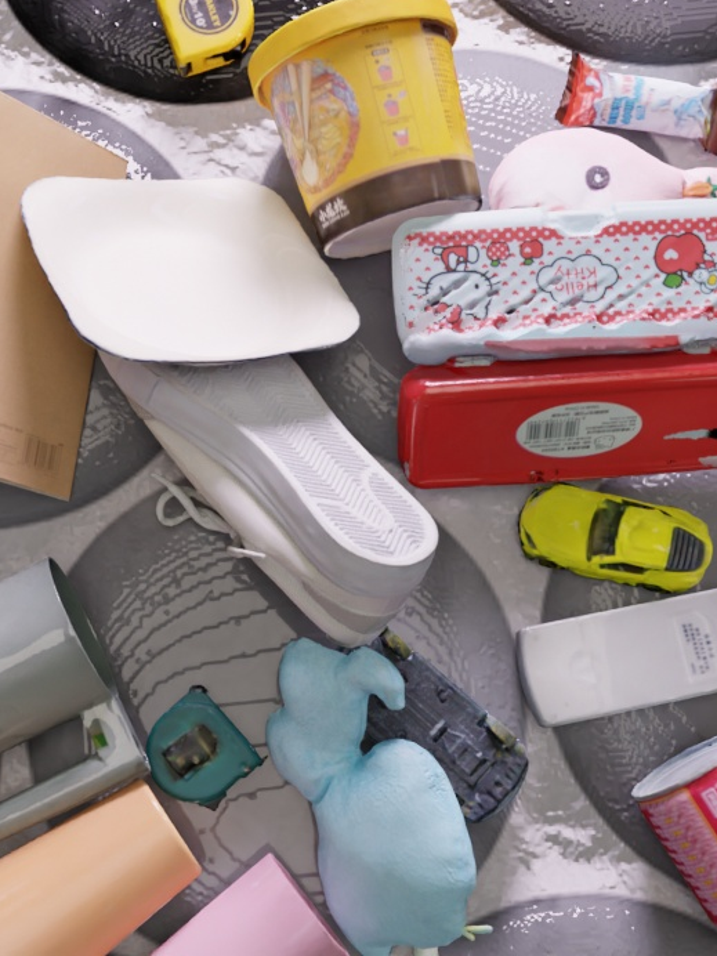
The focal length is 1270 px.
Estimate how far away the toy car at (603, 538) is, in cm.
70.0
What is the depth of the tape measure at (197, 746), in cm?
68.0
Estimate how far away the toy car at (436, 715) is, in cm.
67.9
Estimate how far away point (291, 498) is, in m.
0.65
